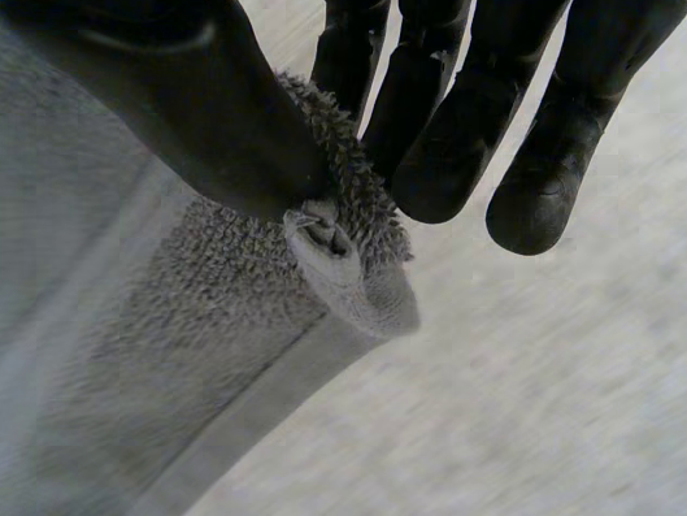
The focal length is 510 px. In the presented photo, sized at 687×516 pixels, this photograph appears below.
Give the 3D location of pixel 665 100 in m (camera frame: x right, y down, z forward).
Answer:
(0.311, -0.152, 0.476)

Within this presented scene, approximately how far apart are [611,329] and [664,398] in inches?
3.20

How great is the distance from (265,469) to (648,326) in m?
0.406

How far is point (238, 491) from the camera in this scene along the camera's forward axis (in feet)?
1.746

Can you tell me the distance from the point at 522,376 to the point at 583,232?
153 mm

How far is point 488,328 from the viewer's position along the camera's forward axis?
19.70 inches

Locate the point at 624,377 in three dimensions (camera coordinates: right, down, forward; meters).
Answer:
(0.270, 0.115, 0.480)

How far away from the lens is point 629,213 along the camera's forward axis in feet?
1.579

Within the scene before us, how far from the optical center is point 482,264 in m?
0.503

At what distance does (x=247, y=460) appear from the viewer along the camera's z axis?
0.534 meters

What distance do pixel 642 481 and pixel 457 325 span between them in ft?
0.746

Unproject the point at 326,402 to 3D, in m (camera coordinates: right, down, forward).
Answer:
(-0.017, 0.148, 0.526)

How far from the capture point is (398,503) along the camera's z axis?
0.508 m

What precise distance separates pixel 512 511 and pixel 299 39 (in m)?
0.506

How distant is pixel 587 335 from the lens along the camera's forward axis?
486 millimetres

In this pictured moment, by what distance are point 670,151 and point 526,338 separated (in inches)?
8.94

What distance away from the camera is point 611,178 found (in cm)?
48.4

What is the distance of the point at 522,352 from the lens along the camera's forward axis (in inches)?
19.49
